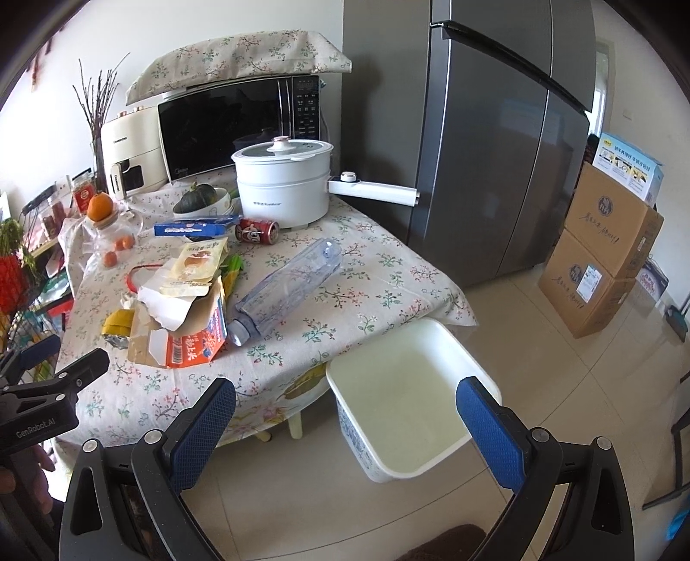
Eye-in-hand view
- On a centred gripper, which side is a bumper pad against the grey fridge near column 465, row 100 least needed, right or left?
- left
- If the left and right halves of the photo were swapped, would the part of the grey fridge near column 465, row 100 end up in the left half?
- yes
